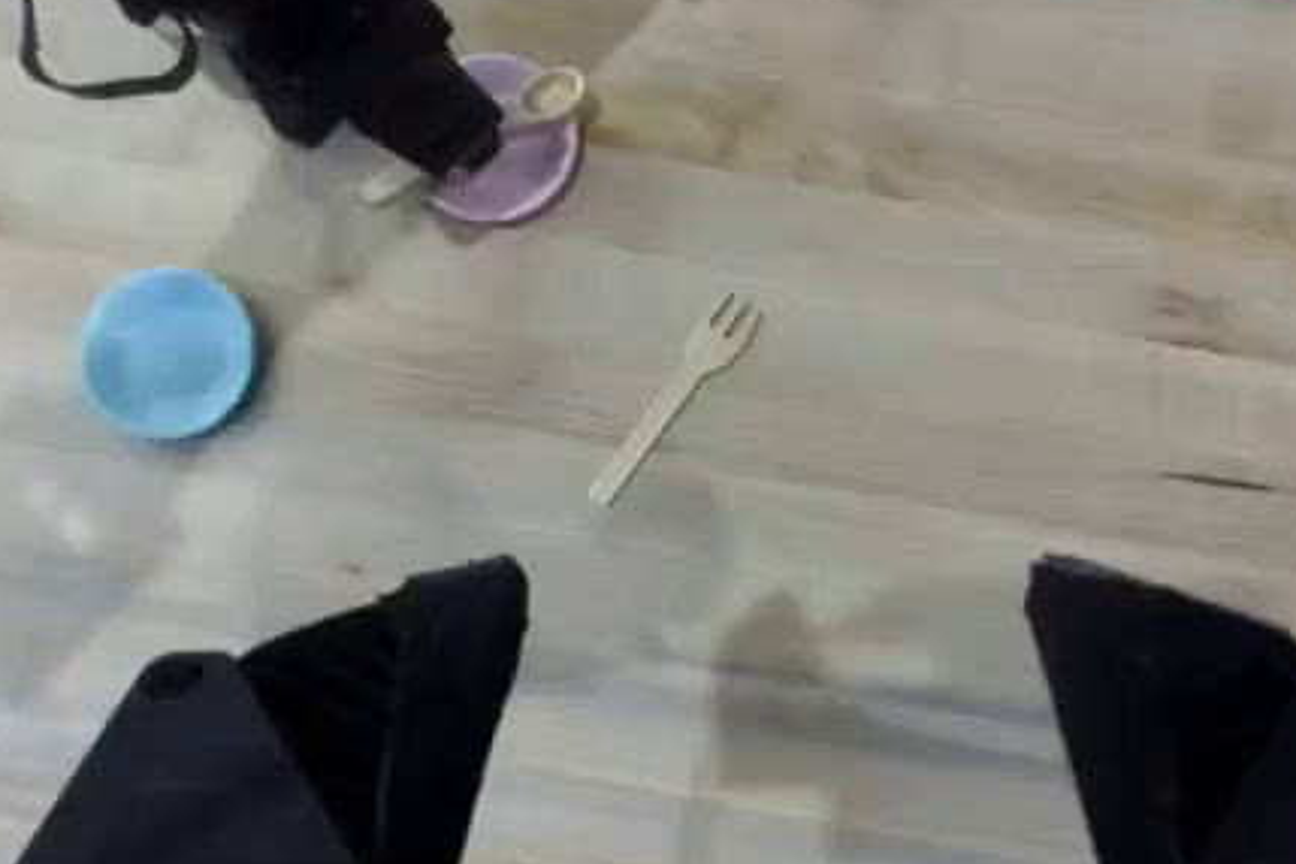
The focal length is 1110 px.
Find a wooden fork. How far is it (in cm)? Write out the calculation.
Location: (720, 336)
Opposite edges: (589, 488), (749, 303)
Apparent span = √((749 − 589)² + (488 − 303)²) = 245 px
Physical span ≈ 11.0 cm
Distance = focal length × physical span / apparent span = 1110 × 11.0 / 245 = 49.8 cm
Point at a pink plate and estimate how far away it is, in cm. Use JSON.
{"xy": [521, 185], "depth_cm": 50.1}
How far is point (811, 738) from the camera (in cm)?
48.2
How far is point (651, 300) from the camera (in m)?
0.50
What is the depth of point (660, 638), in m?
0.49
